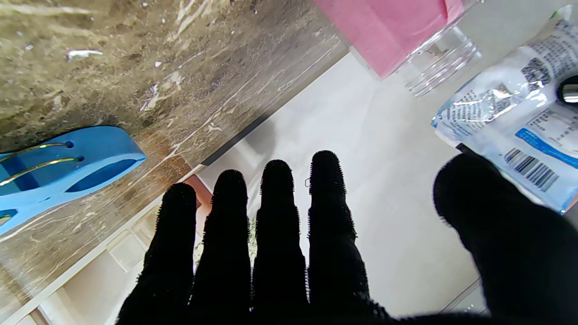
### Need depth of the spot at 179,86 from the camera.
The camera is 0.213 meters from the spot at 179,86.

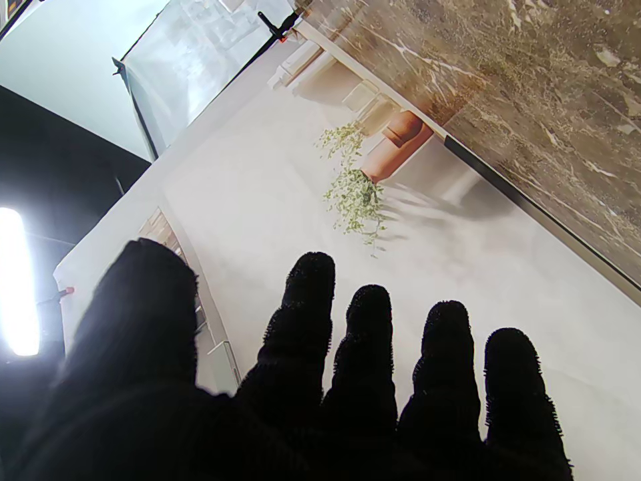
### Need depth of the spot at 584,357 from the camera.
The camera is 0.481 meters from the spot at 584,357.

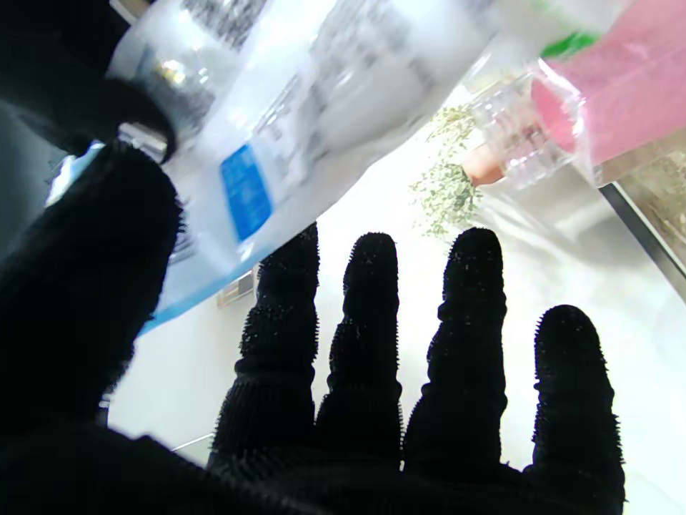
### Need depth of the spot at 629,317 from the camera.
The camera is 0.508 meters from the spot at 629,317.

